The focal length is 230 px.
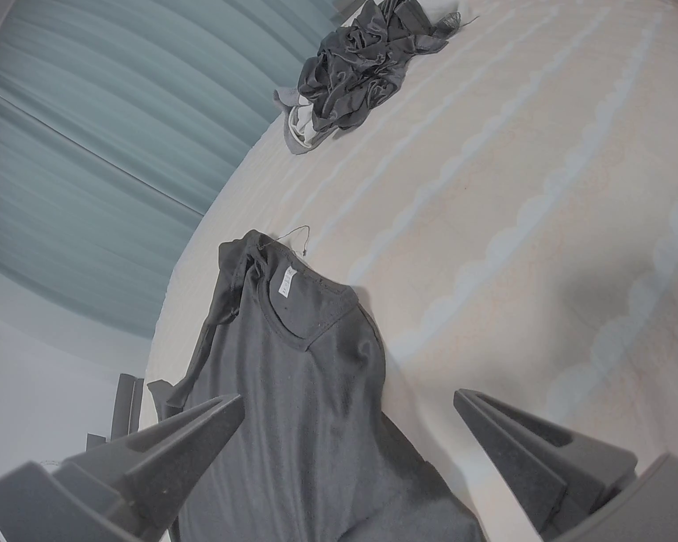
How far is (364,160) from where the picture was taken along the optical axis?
0.26m

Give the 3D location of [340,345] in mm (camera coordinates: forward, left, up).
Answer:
(148, -1, -50)

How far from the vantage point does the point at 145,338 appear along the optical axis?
2007 millimetres

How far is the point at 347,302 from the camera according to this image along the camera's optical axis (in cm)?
15.8

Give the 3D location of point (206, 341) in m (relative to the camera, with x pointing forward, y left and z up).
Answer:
(0.338, 0.220, -0.114)

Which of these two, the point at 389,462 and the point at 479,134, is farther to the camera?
the point at 479,134

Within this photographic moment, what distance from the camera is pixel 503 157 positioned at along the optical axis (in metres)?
0.13

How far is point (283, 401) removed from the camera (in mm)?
172

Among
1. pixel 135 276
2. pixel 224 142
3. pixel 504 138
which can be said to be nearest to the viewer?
pixel 504 138

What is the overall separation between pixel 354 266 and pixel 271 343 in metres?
0.11

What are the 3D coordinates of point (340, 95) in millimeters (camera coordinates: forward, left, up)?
(294, -2, 262)

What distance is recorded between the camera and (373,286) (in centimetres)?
16.9

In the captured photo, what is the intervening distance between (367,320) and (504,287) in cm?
8.9

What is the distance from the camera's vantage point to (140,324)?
1880mm

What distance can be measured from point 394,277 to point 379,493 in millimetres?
134

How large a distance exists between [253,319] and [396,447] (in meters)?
0.20

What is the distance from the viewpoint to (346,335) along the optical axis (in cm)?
15.0

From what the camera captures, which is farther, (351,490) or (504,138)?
(504,138)

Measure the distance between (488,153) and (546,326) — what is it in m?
0.13

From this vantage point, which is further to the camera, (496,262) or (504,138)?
(504,138)

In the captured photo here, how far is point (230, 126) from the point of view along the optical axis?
120.9 centimetres

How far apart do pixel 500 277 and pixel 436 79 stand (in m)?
0.28

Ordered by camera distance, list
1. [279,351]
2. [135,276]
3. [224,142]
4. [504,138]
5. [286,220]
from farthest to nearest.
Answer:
1. [135,276]
2. [224,142]
3. [286,220]
4. [279,351]
5. [504,138]
